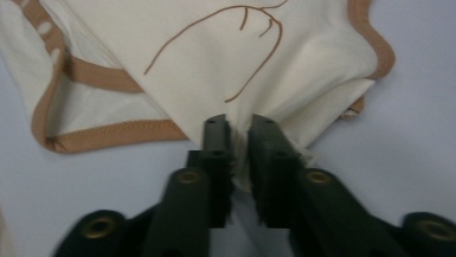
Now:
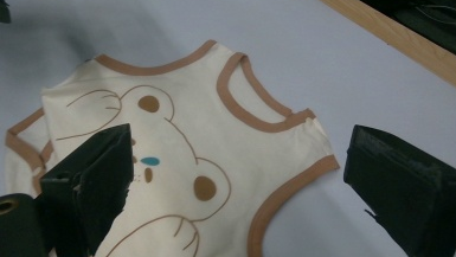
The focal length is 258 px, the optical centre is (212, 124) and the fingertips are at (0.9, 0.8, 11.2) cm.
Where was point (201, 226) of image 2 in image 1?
[277, 12]
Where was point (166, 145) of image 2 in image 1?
out of view
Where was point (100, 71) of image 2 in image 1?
out of view
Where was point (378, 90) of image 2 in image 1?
out of view
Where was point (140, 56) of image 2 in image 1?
out of view
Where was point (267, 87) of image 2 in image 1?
out of view
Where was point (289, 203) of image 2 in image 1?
out of view
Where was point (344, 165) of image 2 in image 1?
out of view
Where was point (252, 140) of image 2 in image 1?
out of view
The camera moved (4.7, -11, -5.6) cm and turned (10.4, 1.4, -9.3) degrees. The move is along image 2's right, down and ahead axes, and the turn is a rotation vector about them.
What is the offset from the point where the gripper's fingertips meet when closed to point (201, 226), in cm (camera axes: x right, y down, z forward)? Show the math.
In image 1: (277, 12)
Lens distortion: small
With the camera's turn undone = (277, 12) rotated by (-10.4, -1.4, 9.3) degrees = (279, 75)
Parallax in y = 75 - 226 = -151 px
Pixels from centre = 75 - 124 = -49 px
Depth = (focal length × move down - pixels from centre × move ahead) / parallax = (258 × (-11) - (-49) × (-5.6)) / (-151) = (-2838 - 274.4) / (-151) = -3112.4 / (-151) = 20.6 cm
Right of the camera = (x - centre x) × depth / focal length = (201 - 212) × 20.6 / 258 = -0.9 cm
Down from the camera = (y - centre y) × depth / focal length = (226 - 124) × 20.6 / 258 = 8.1 cm
Offset = (right, down, depth) - fingertips = (-0.9, 8.1, 20.6) - (0.9, 0.8, 11.2) = (-1.8, 7.3, 9.4) cm
Would closing now pinch that exact spot? no
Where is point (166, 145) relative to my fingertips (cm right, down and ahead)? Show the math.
In image 1: out of view, so can't triangulate
Depth ≈ 24.9 cm
Right of the camera = (x - centre x) × depth / focal length = (166 - 212) × 24.9 / 258 = -4.4 cm
Down from the camera = (y - centre y) × depth / focal length = (145 - 124) × 24.9 / 258 = 2.0 cm
Offset = (right, down, depth) - fingertips = (-4.4, 2.0, 24.9) - (0.9, 0.8, 11.2) = (-5.3, 1.2, 13.7) cm
Would closing now pinch that exact spot? no
